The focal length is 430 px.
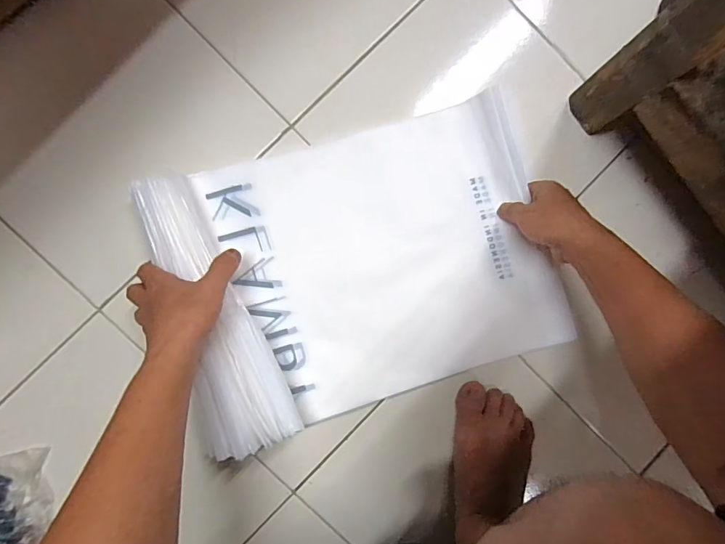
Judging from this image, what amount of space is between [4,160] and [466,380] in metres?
0.62

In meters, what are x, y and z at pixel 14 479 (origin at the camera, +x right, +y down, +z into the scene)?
(-0.370, 0.223, 0.478)

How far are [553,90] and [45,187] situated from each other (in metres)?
0.59

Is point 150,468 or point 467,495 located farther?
point 467,495

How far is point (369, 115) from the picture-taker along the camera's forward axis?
51.9 cm

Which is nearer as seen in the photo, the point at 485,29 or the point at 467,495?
the point at 467,495

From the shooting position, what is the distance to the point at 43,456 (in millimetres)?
488

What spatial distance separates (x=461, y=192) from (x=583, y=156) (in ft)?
0.55

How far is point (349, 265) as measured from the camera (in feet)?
1.69

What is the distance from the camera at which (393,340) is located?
0.52m

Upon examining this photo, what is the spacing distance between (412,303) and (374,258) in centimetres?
7.3

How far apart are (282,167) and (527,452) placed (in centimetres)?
43.6

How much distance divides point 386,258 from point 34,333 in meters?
0.40

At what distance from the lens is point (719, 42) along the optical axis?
32.8 cm

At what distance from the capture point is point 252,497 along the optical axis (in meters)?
0.49

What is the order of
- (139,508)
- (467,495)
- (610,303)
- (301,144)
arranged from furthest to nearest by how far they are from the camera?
(301,144)
(467,495)
(610,303)
(139,508)

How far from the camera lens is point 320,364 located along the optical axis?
0.50 m

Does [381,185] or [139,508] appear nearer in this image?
[139,508]

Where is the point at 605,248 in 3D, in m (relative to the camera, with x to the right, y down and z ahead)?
(0.214, -0.020, 0.362)

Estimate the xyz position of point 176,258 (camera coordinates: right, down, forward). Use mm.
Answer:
(-190, -14, 455)

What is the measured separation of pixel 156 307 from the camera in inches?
15.71

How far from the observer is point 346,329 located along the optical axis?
20.04 inches

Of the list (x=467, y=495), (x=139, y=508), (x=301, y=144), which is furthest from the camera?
(x=301, y=144)
